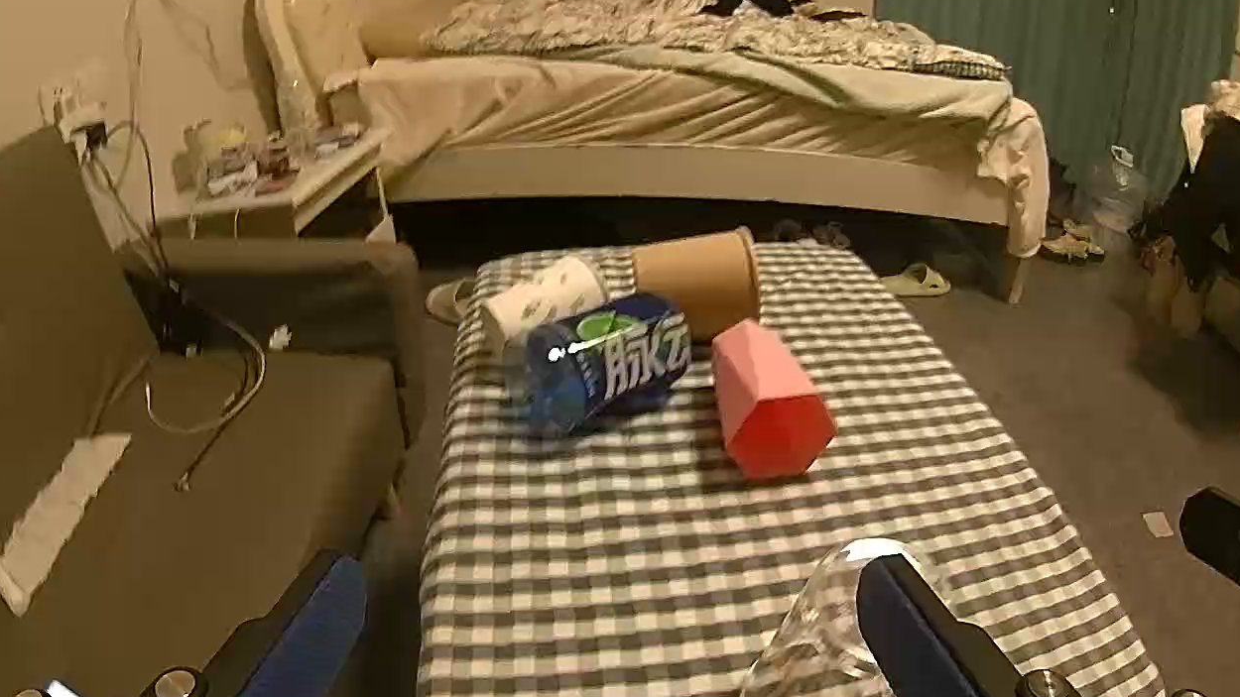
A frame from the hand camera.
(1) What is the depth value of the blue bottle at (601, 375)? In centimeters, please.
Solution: About 36.5 centimeters from the camera.
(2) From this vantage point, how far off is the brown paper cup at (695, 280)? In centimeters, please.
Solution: Maybe 42.7 centimeters.
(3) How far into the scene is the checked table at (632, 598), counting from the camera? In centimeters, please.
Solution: Roughly 29.4 centimeters.
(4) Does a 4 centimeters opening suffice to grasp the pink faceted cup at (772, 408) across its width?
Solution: no
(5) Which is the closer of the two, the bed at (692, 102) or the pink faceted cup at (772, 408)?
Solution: That would be the pink faceted cup.
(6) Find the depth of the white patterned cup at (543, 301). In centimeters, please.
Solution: Close to 41.8 centimeters.
